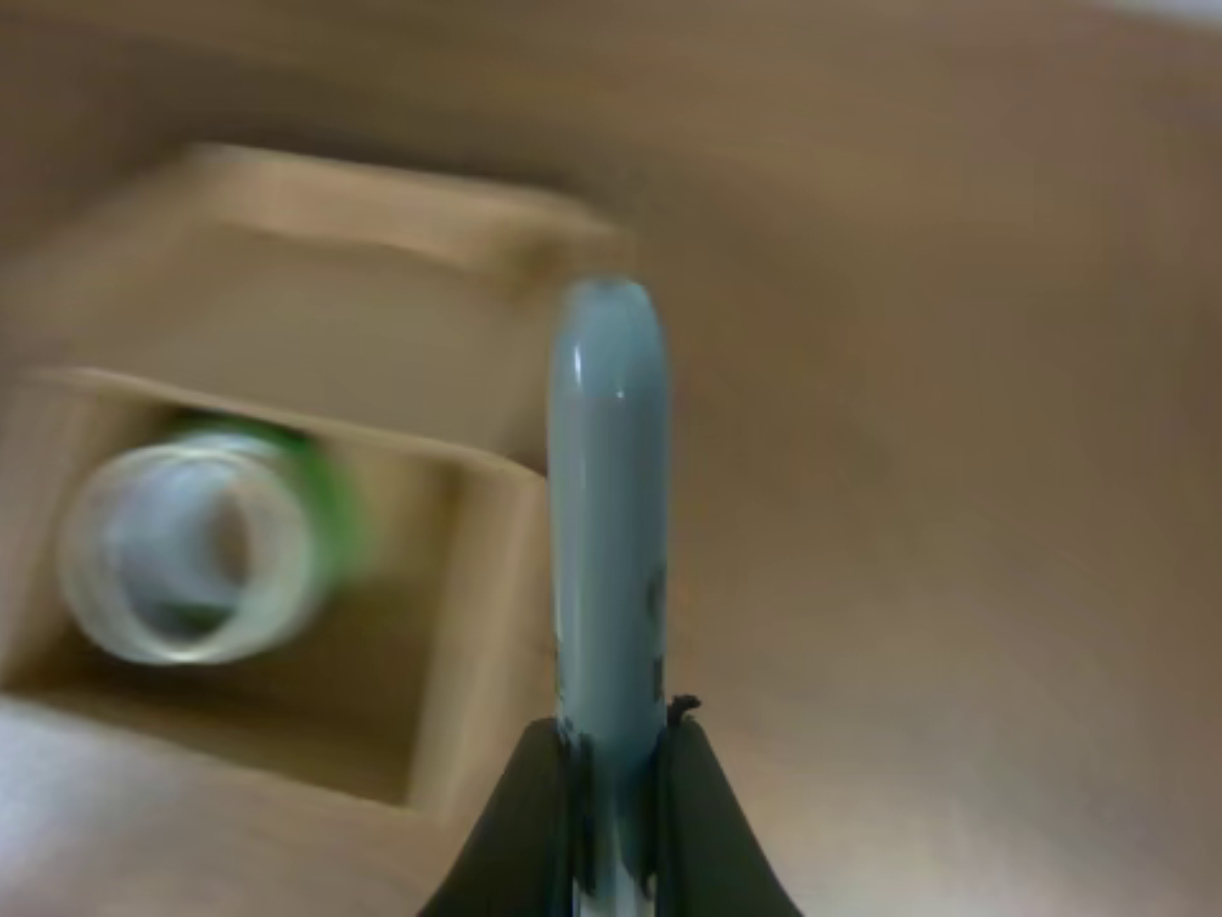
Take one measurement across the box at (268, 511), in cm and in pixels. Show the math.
Actual size: about 29.2 cm
Edges: (223, 760), (333, 164)
Size in the image = sqrt((333 - 223)^2 + (760 - 164)^2) = 606 px
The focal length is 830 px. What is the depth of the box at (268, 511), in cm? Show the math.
Depth = focal length * actual size / size in the image = 830 * 29.2 / 606 = 40.0 cm
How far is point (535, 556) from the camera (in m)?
0.392
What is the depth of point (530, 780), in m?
0.077
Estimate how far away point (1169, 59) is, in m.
0.380
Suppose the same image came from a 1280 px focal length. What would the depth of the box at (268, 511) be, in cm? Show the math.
Depth = focal length * actual size / size in the image = 1280 * 29.2 / 606 = 61.7 cm
